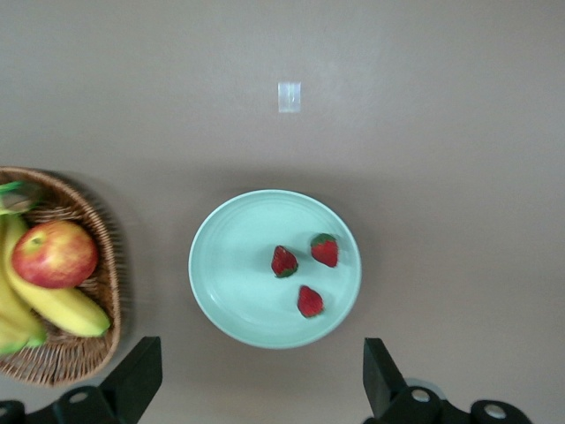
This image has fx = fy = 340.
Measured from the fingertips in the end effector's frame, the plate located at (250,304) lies 3 centimetres to the left, 7 centimetres down and 26 centimetres forward.
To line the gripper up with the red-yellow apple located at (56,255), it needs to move 23 centimetres to the left.
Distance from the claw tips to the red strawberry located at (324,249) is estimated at 23 centimetres.
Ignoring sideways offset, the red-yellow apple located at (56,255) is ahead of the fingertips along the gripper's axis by 19 centimetres.
